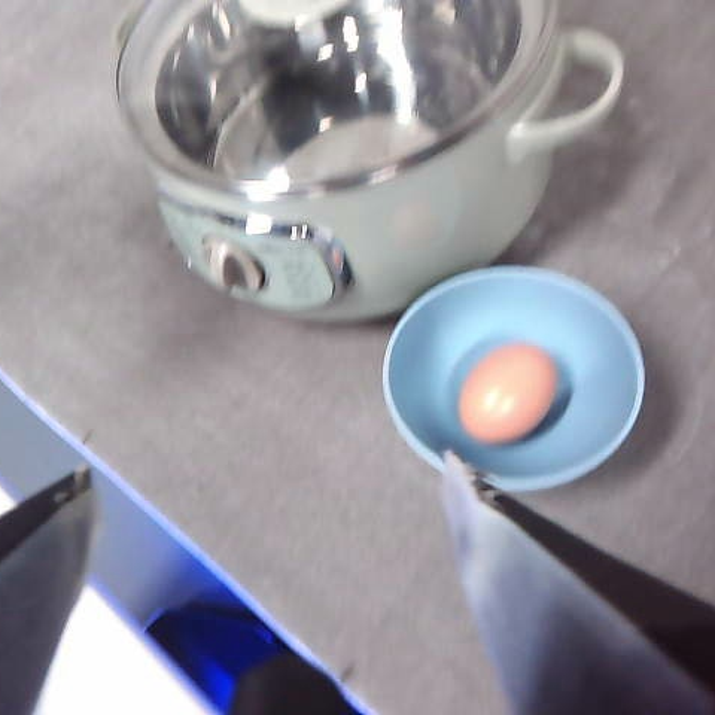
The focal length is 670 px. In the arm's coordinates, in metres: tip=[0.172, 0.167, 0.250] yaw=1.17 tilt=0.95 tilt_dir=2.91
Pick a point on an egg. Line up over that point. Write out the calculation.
Egg: pixel (507, 395)
Where the gripper would land: (380, 663)
Error right in the picture ≈ 0.078 m
Error up in the picture ≈ 0.117 m
Picture right, in the arm's axes = (cos(yaw), sin(yaw)) = (cos(1.17), sin(1.17)) = (0.390, 0.921)
Picture up, in the arm's axes = (-sin(yaw), cos(yaw)) = (-0.921, 0.390)
Move = error right · picture right + error up · picture up = 0.078 · (0.390, 0.921) + 0.117 · (-0.921, 0.390) = (-0.077, 0.117) m
Target = tip + move = (0.172, 0.167) + (-0.077, 0.117) = (0.095, 0.284) m
Length of the move = √((-0.077)² + 0.117²) = 0.140 m
Lined up before moving (within 0.02 m)? 0.140 ≥ 0.02, so no
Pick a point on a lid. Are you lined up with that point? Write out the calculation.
Lid: pixel (255, 97)
Where the gripper would land: (380, 663)
Error right in the picture ≈ -0.053 m
Error up in the picture ≈ 0.359 m
Picture right, in the arm's axes = (cos(yaw), sin(yaw)) = (cos(1.17), sin(1.17)) = (0.390, 0.921)
Picture up, in the arm's axes = (-sin(yaw), cos(yaw)) = (-0.921, 0.390)
Move = error right · picture right + error up · picture up = -0.053 · (0.390, 0.921) + 0.359 · (-0.921, 0.390) = (-0.351, 0.091) m
Target = tip + move = (0.172, 0.167) + (-0.351, 0.091) = (-0.179, 0.258) m
Length of the move = √((-0.351)² + 0.091²) = 0.363 m
Lined up (within 0.02 m)? 0.363 ≥ 0.02, so no
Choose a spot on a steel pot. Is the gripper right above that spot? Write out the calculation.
Steel pot: pixel (347, 152)
Where the gripper would land: (380, 663)
Error right in the picture ≈ 0.006 m, after correcting for the viewing angle (in raw pixels, the point is left of the landing spot)
Error up in the picture ≈ 0.335 m
Picture right, in the arm's axes = (cos(yaw), sin(yaw)) = (cos(1.17), sin(1.17)) = (0.390, 0.921)
Picture up, in the arm's axes = (-sin(yaw), cos(yaw)) = (-0.921, 0.390)
Move = error right · picture right + error up · picture up = 0.006 · (0.390, 0.921) + 0.335 · (-0.921, 0.390) = (-0.306, 0.136) m
Target = tip + move = (0.172, 0.167) + (-0.306, 0.136) = (-0.134, 0.303) m
Length of the move = √((-0.306)² + 0.136²) = 0.335 m
Lined up (within 0.02 m)? 0.335 ≥ 0.02, so no
